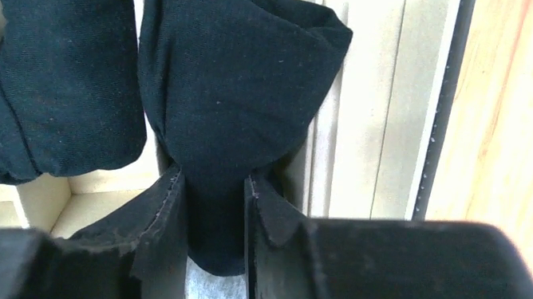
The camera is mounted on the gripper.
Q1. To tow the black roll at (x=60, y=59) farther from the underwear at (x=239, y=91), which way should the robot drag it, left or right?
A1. left

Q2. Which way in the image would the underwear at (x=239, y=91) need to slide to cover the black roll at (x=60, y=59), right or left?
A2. left

